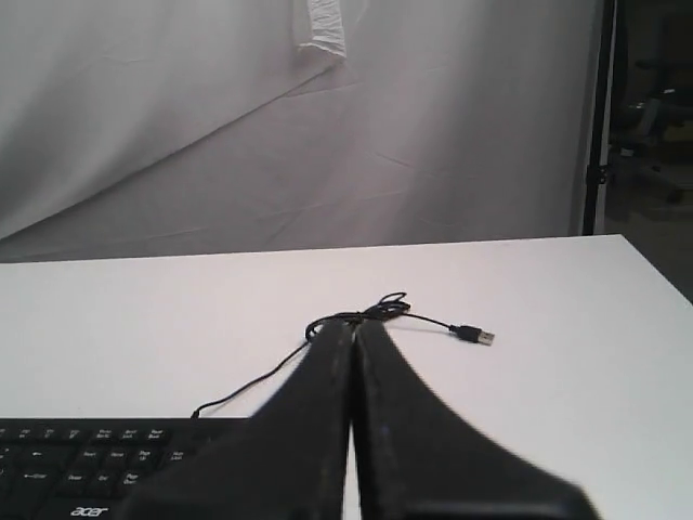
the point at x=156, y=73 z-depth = 109cm
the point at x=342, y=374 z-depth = 9cm
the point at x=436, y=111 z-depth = 111cm
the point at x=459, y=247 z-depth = 68cm
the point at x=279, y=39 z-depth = 107cm
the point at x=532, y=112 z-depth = 110cm
